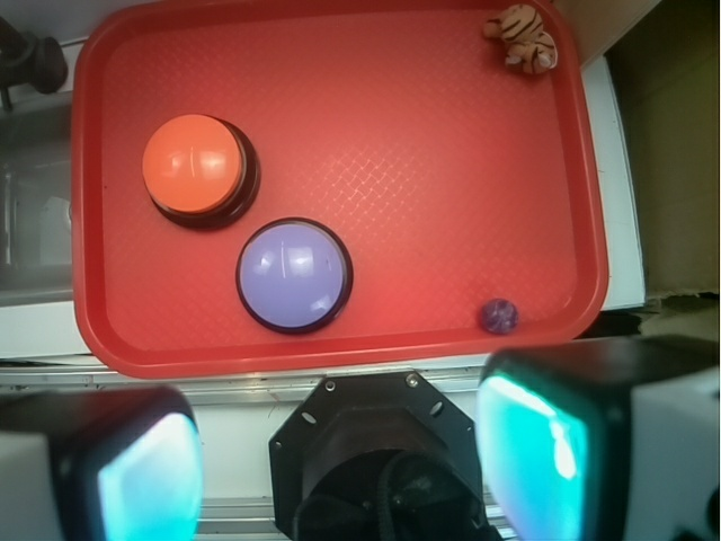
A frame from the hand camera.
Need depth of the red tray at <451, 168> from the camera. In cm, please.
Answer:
It's about 29.7 cm away.
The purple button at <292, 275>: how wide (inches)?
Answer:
About 3.2 in, judging by the image.
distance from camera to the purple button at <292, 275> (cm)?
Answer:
Around 25.7 cm.
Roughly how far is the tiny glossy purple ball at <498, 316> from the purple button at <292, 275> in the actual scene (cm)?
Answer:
Approximately 15.1 cm.
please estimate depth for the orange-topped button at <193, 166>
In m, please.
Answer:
Roughly 0.257 m from the viewpoint.
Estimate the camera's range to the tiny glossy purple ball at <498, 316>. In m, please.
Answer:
Close to 0.267 m.
